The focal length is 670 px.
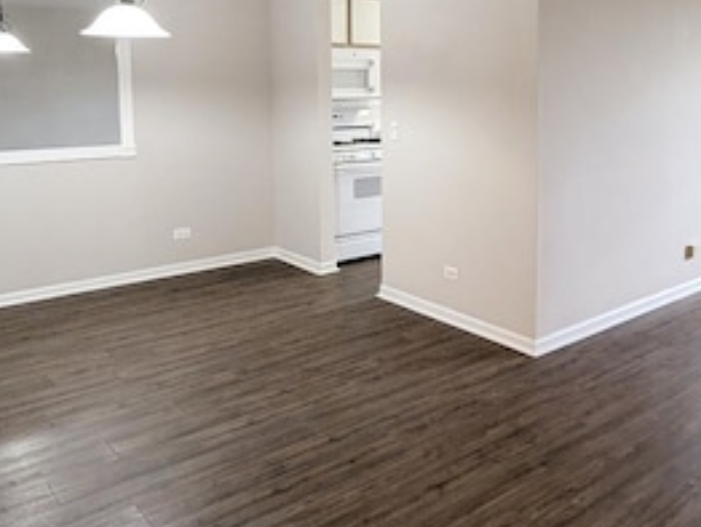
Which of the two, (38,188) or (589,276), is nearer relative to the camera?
(589,276)

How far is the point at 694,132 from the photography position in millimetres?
4456

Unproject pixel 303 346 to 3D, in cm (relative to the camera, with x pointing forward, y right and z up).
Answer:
(447, -22, -45)

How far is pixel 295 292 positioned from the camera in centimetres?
552

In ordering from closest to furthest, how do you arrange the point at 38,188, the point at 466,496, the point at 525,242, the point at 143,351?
the point at 466,496 < the point at 525,242 < the point at 143,351 < the point at 38,188

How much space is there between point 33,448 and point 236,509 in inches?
45.8

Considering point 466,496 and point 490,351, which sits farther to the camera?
point 490,351

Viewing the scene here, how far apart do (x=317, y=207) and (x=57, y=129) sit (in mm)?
2005

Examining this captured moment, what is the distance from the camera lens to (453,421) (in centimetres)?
340

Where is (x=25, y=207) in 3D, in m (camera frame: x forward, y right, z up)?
(5.56, -2.26, 0.50)

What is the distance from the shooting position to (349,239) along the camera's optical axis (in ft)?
20.1

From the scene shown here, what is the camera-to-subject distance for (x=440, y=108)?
14.1 ft

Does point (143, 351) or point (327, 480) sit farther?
point (143, 351)

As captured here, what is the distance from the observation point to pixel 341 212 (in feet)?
19.7

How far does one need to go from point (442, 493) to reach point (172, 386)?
1.78 metres

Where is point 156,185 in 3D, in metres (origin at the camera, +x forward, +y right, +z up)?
(5.99, -1.50, 0.71)

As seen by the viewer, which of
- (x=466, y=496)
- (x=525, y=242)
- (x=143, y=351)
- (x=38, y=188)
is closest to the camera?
(x=466, y=496)

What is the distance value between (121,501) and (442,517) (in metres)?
1.26

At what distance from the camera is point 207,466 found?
10.8 ft

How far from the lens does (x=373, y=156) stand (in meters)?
6.10

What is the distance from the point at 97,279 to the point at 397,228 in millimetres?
2448

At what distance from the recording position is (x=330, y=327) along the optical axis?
4740 mm

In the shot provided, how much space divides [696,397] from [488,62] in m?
2.16
